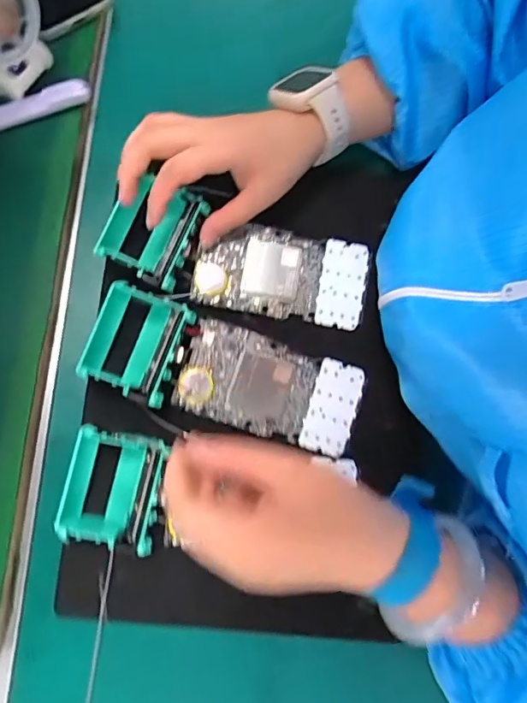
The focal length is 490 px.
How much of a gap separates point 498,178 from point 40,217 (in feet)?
1.098

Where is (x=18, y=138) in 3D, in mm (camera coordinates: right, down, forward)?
(-196, -171, 392)

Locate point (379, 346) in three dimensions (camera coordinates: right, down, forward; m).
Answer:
(0.088, -0.004, 0.373)

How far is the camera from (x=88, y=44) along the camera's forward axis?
0.420m

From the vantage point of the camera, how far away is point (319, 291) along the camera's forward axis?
376 mm

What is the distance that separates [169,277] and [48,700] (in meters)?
0.461

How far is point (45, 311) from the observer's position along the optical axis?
15.12 inches

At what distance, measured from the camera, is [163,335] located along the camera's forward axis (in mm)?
344

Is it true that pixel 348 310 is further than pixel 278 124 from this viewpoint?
Yes

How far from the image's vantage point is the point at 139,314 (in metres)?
0.369

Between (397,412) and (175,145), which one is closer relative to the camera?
(175,145)

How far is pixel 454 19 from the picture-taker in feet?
1.119

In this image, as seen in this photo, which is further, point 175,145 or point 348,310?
point 348,310

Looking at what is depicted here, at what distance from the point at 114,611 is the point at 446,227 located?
0.338 m

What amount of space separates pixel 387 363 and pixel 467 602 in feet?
0.558

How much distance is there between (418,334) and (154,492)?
0.194m

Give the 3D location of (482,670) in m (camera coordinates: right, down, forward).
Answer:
(0.121, 0.176, 0.270)

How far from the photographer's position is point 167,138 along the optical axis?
1.084 ft

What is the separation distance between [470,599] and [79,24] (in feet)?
1.642

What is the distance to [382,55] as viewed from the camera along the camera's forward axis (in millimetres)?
339

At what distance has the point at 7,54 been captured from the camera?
0.345 meters
